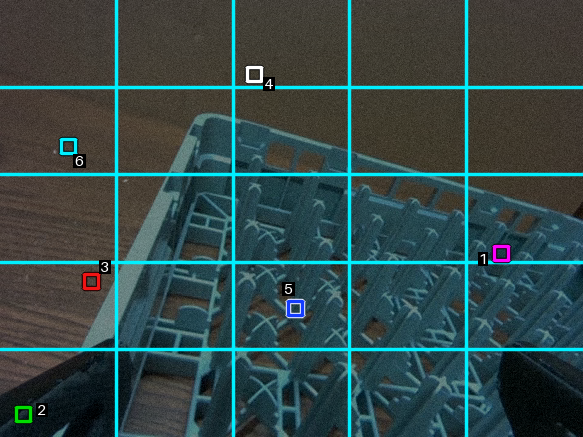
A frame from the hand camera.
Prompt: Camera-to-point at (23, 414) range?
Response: Somewhere near 6.4 centimeters.

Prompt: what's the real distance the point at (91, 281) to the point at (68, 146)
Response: It's about 22.0 centimeters.

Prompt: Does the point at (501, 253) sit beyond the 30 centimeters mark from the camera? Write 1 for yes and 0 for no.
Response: 1

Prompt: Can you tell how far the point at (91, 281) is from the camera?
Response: Depth: 30.8 centimeters.

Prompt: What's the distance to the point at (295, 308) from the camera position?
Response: That's 30.7 centimeters.

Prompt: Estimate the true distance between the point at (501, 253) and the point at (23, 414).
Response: They're about 48.0 centimeters apart.

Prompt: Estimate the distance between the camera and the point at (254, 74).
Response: It's 55.0 centimeters away.

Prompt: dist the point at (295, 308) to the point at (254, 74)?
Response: About 36.8 centimeters apart.

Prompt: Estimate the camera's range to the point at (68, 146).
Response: 45.6 centimeters.

